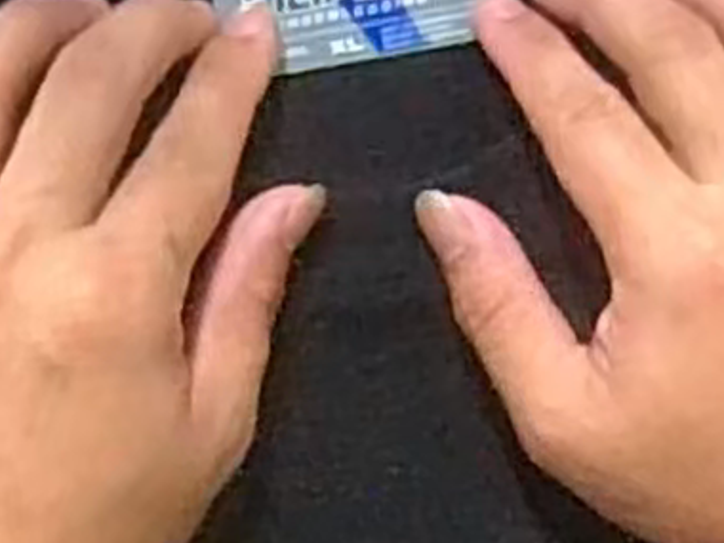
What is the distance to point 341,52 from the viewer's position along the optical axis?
349mm

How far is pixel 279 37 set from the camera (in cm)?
34.6

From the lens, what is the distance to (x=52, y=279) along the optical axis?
29.2cm

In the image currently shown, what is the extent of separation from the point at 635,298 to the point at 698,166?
3.3 centimetres

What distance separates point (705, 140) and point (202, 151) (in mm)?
112

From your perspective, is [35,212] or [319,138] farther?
[319,138]

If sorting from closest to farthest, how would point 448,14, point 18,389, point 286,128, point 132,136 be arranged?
point 18,389 → point 132,136 → point 448,14 → point 286,128

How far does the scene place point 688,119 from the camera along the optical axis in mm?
319

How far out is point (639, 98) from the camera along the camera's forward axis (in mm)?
329

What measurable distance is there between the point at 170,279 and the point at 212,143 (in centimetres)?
3.6

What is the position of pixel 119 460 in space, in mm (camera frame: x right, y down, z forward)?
(-50, 39, 296)

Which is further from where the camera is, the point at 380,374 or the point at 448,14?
the point at 380,374

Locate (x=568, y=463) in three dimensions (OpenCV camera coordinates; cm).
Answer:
(4.7, 4.3, 32.2)

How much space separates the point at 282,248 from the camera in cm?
32.8

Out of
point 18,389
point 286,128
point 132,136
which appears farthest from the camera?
point 286,128

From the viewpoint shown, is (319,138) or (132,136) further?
(319,138)

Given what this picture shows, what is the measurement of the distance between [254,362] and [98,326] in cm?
4.5

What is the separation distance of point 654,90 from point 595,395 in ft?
0.231

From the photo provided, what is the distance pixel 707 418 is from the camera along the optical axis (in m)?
0.306

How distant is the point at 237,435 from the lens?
1.047ft

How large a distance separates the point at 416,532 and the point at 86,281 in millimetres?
167

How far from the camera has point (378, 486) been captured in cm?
42.5

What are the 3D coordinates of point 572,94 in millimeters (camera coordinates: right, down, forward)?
(48, -40, 326)
